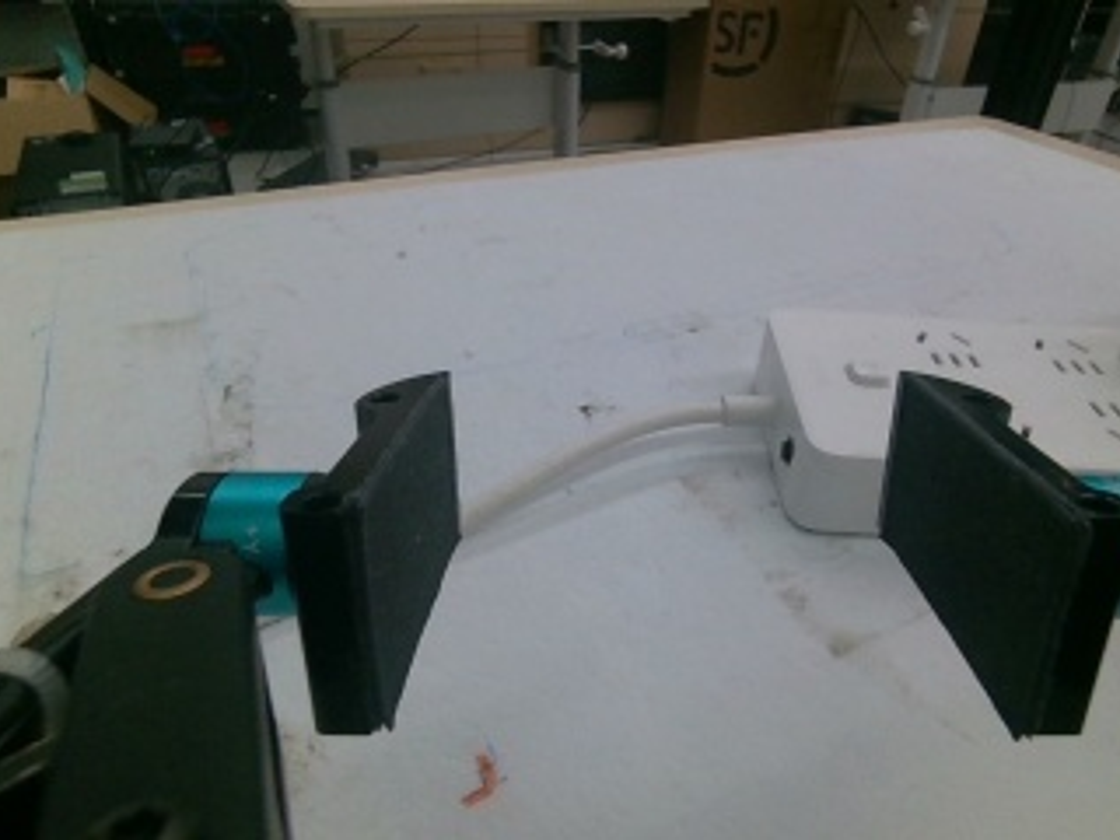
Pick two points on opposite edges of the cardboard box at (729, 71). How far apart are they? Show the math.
Actual size ≈ 56.8 cm
Opposite edges: (670, 71), (834, 71)
Size in pixels = 834 − 670 = 164 px
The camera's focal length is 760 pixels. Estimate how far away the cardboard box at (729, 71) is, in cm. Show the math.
Depth = focal length × actual size / size in pixels = 760 × 56.8 / 164 = 263.2 cm
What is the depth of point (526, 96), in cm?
191.5
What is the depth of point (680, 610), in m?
0.200
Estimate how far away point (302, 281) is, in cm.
34.4
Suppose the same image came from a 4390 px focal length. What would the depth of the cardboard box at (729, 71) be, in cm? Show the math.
Depth = focal length × actual size / size in pixels = 4390 × 56.8 / 164 = 1520.4 cm
